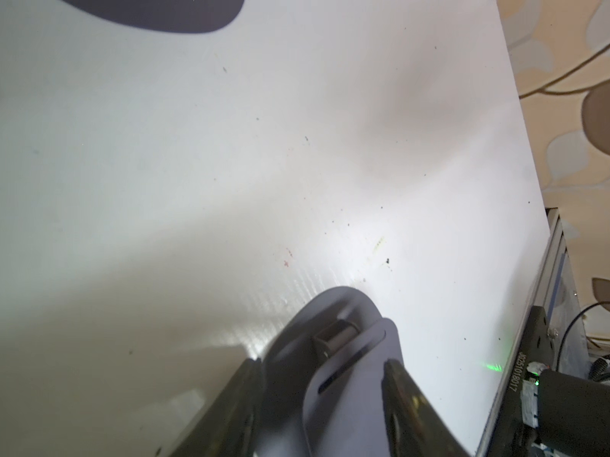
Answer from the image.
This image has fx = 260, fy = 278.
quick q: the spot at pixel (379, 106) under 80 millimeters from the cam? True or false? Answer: false
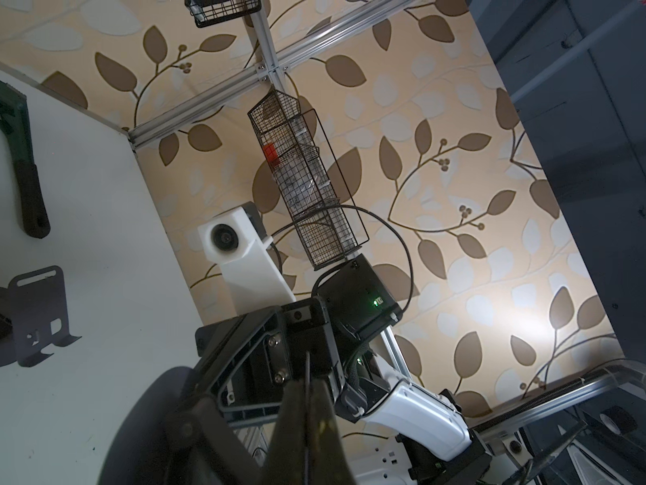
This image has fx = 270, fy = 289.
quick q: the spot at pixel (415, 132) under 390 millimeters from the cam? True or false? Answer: false
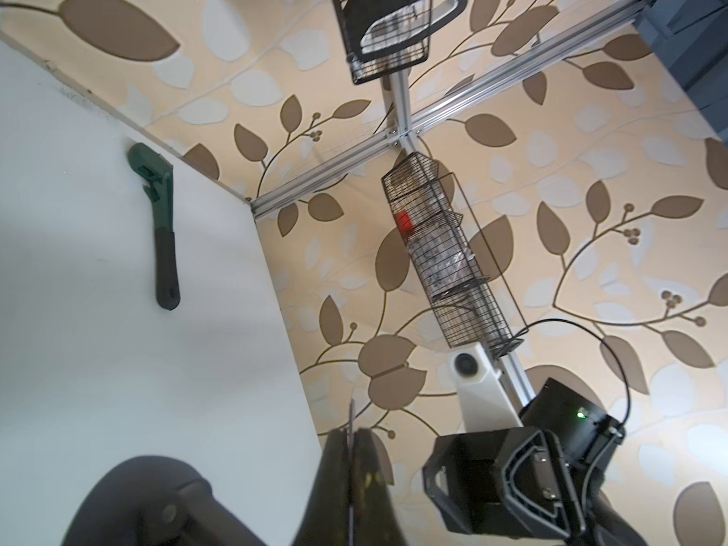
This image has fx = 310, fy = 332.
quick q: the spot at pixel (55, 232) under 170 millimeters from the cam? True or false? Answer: false
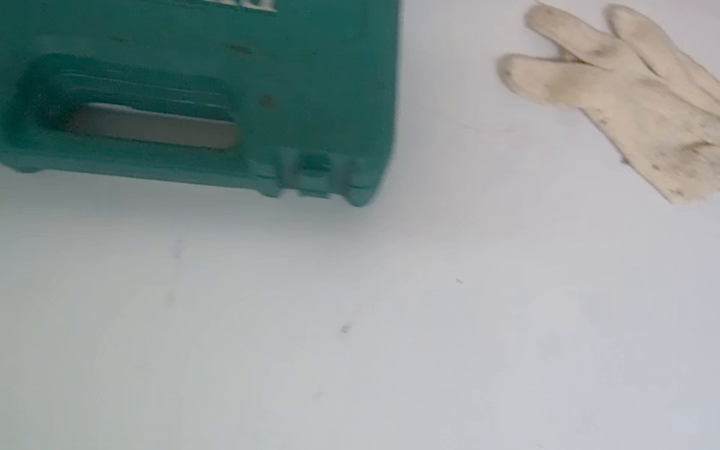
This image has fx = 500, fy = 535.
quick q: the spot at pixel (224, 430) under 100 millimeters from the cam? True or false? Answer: false
